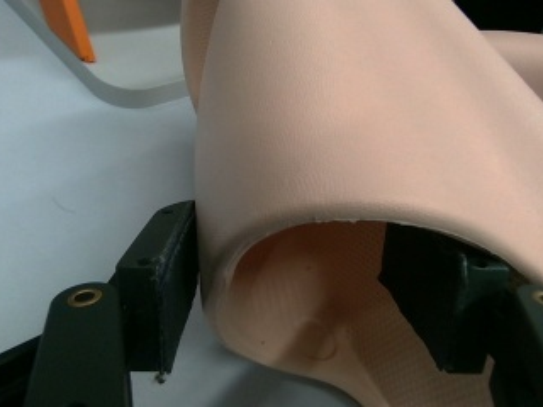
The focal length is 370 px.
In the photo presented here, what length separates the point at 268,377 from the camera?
0.421 feet

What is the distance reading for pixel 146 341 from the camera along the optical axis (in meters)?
0.069

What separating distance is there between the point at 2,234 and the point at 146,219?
5.1 centimetres

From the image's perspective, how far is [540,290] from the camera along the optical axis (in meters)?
0.065

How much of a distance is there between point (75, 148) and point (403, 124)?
150mm

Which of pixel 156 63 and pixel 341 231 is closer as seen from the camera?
pixel 341 231

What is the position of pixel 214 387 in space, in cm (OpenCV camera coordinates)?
(-1.9, 6.1, 12.1)

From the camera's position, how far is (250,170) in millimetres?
75

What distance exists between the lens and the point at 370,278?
0.367ft

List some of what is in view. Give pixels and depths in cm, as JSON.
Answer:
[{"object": "strap", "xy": [375, 128], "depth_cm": 7.1}]

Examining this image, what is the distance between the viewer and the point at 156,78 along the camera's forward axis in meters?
0.207

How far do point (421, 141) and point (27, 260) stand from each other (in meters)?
0.133

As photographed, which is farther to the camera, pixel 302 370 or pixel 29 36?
pixel 29 36

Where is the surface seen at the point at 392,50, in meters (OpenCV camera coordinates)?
(0.027, -0.034, 0.082)

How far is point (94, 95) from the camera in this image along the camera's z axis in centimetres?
19.3

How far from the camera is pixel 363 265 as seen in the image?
0.114 m

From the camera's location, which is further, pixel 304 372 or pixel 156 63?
pixel 156 63
